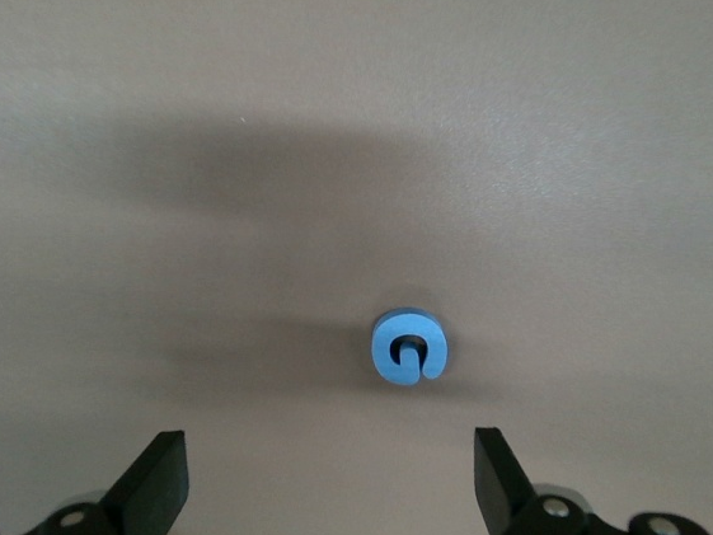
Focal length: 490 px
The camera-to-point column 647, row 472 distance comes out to 212 mm.
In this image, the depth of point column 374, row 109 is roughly 188 mm.
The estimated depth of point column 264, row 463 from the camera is 224 mm.
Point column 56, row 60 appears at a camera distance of 192 mm.
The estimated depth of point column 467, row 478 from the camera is 219 mm.
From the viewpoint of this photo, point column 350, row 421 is 217 mm away.
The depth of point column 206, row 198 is 200 mm.
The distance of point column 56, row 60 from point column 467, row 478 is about 244 mm.
